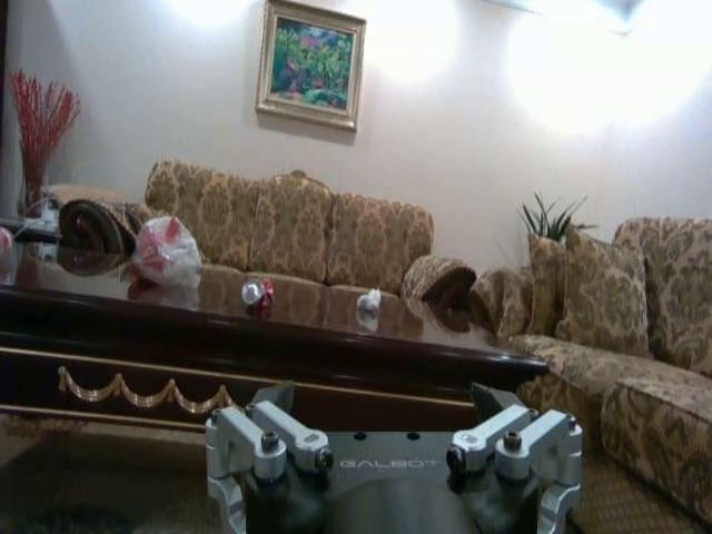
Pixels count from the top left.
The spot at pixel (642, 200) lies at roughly 9.0 feet from the camera.
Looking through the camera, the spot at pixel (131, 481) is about 3.8 feet away.
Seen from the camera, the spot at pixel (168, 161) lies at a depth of 8.3 feet.
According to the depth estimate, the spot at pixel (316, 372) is 2.7 feet from the camera.
